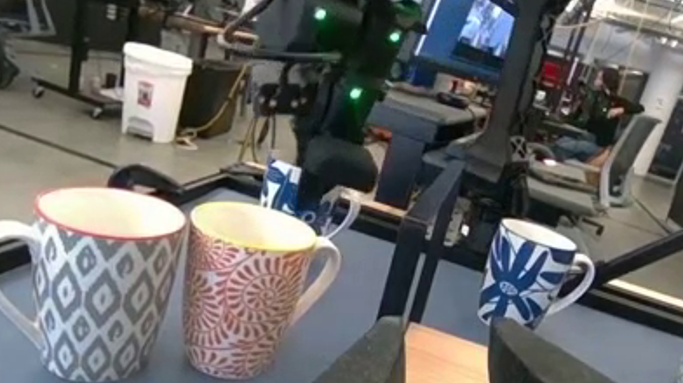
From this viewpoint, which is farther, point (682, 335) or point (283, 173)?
point (682, 335)

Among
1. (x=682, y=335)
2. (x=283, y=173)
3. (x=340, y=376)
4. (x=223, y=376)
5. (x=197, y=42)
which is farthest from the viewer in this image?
(x=197, y=42)

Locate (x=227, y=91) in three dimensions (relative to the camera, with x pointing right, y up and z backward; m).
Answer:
(-0.818, 0.722, -4.314)

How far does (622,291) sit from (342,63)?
21.91 inches

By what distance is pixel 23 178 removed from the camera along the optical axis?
2835 mm

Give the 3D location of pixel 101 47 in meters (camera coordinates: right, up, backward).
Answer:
(-1.763, 1.055, -4.488)

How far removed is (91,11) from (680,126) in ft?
14.247

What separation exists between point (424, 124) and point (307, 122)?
71.7 centimetres

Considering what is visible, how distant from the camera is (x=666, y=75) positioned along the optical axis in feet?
13.335

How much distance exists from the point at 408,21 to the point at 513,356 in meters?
0.451

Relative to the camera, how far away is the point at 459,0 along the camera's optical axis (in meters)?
1.123

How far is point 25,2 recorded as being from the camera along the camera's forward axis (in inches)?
158.76

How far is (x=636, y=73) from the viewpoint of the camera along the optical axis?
162.05 inches

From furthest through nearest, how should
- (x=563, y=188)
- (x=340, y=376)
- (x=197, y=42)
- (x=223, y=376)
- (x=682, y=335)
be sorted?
(x=197, y=42) > (x=563, y=188) > (x=682, y=335) > (x=223, y=376) > (x=340, y=376)

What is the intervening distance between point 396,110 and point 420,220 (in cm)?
100.3

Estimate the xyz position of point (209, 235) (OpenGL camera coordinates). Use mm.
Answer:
(-80, -28, -356)

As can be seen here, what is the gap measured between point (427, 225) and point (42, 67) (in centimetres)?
515.2

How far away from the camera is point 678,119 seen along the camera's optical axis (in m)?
4.032

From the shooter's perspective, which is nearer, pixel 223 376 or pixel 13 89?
pixel 223 376

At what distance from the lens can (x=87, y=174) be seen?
3099 mm

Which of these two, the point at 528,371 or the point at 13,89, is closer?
the point at 528,371

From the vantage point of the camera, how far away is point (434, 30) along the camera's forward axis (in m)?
1.093

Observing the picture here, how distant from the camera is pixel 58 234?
0.319 m
